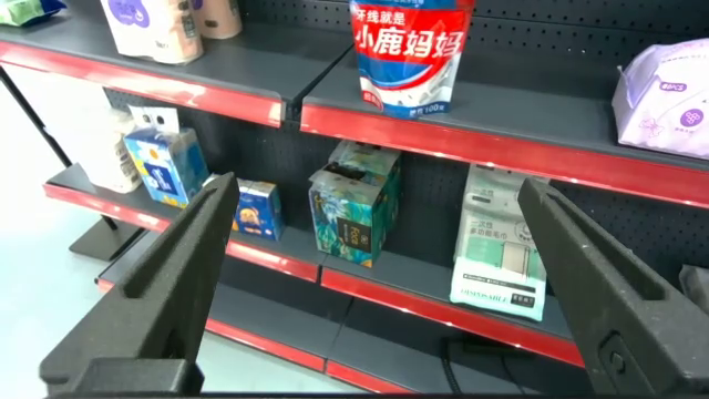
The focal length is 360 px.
How far from the camera would you say point (483,21) is? Roughly is fine. 25 inches
How far does point (309,376) lie from the point of view of this shot? Roughly is fine. 40 inches
Figure out whether point (661,33) or point (285,276) is nearer the camera. point (661,33)
Please report the distance between the lens and point (103,151). Roughly is fine. 33 inches
